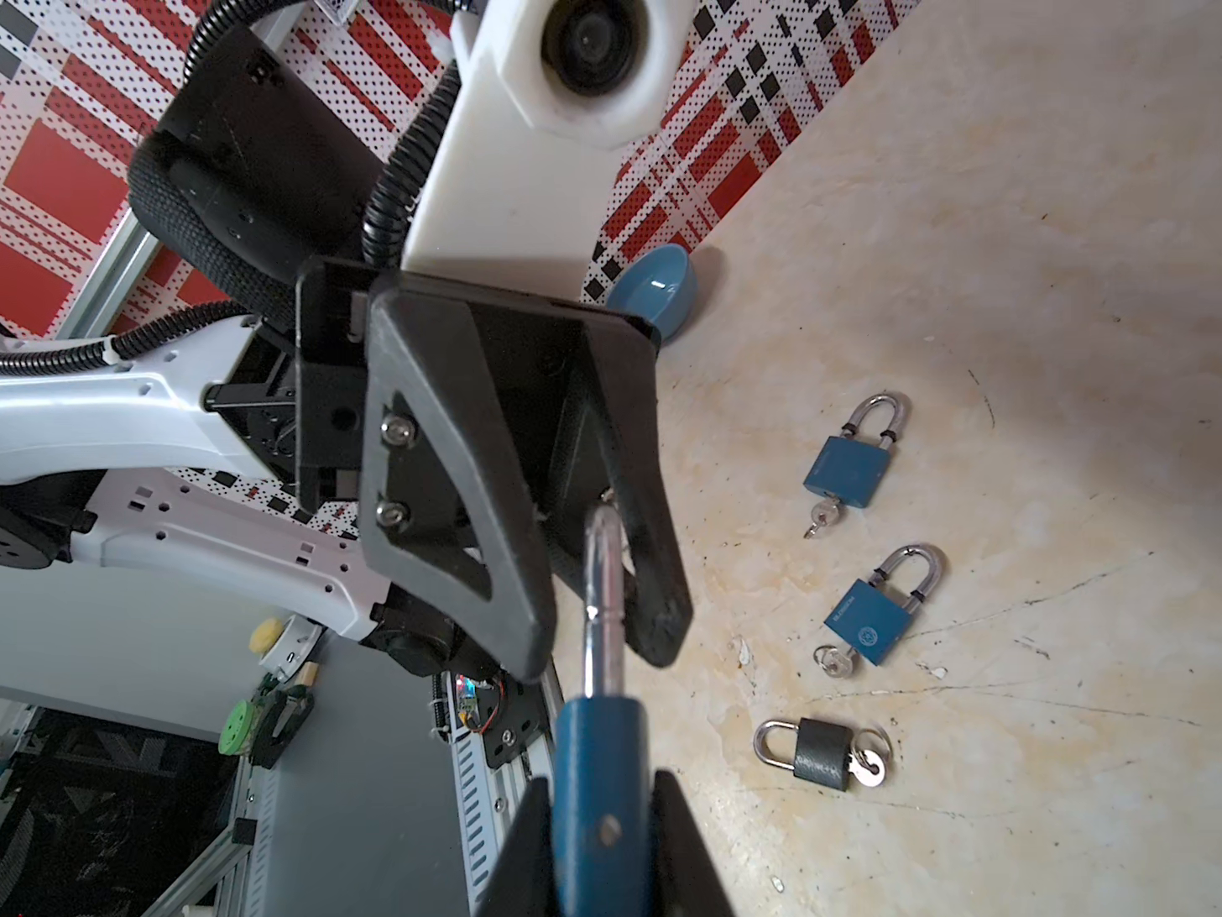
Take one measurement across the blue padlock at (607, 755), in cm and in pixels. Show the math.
Physical size ≈ 1.3 cm
Endpoints: (555, 755), (649, 755)
Apparent size = 649 - 555 = 94 px
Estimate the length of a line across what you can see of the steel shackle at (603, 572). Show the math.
Physical size ≈ 3.2 cm
Endpoints: (603, 504), (603, 695)
Apparent size = 695 - 504 = 191 px
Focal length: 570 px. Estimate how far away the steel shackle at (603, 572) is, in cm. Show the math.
Depth = focal length * physical size / apparent size = 570 * 3.2 / 191 = 9.5 cm
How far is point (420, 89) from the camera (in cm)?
54.9
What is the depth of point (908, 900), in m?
0.276
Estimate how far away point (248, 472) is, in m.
0.266
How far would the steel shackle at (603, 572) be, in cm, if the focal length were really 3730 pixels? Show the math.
Depth = focal length * physical size / apparent size = 3730 * 3.2 / 191 = 62.5 cm
